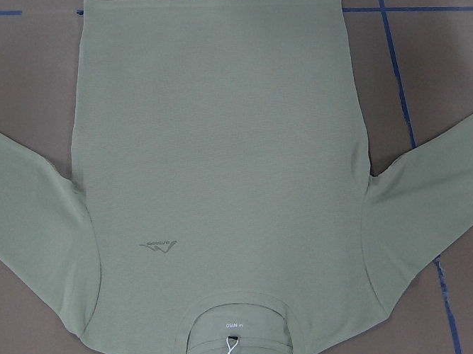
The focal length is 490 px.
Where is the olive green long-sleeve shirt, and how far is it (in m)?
(220, 161), 0.860 m
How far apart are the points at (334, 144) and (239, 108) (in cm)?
18.5
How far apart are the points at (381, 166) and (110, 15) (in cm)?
59.3
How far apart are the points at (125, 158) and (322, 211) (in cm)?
35.0
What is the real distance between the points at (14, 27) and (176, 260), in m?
0.56
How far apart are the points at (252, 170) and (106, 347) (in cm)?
36.2
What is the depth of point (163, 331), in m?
0.74
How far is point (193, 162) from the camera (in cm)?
85.6
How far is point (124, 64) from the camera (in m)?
0.94
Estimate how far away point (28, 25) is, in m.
0.97
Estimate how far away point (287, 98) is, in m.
0.92
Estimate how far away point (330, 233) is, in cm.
81.7
